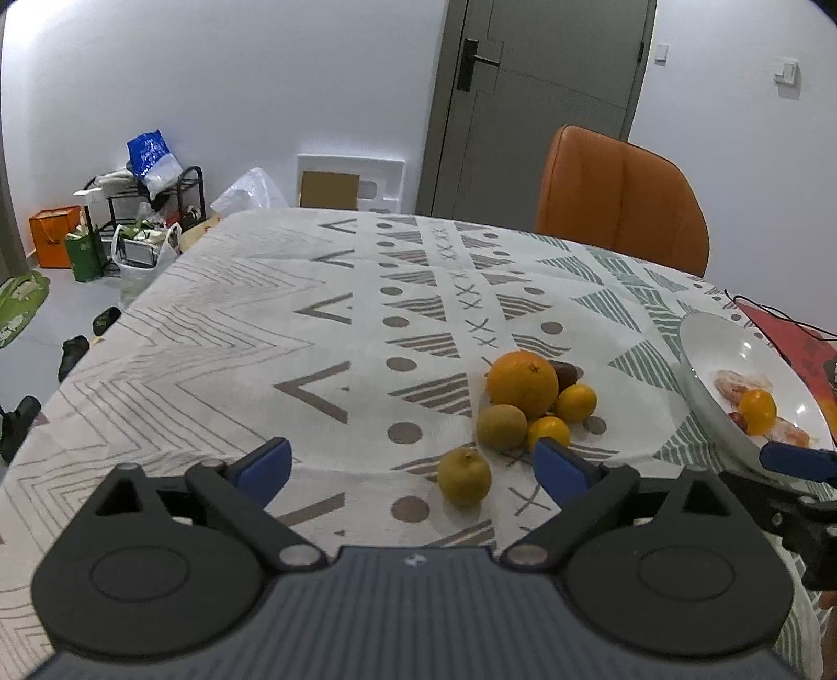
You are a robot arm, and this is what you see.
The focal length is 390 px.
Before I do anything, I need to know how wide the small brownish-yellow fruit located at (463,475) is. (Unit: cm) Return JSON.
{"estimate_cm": 2.6}
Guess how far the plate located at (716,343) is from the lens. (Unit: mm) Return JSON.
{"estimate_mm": 302}
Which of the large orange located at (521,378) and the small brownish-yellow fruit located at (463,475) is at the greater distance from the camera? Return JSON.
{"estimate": "large orange"}
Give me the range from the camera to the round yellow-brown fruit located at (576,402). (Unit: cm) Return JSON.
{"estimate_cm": 22.5}
